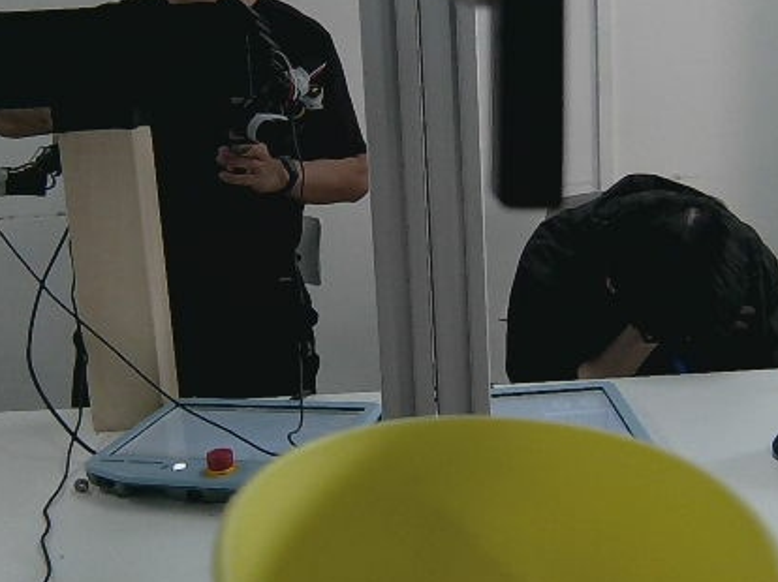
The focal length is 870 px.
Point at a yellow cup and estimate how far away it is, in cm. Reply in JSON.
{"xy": [423, 539], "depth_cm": 14.2}
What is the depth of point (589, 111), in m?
2.419
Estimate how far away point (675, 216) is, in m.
1.295
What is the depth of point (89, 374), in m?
1.134
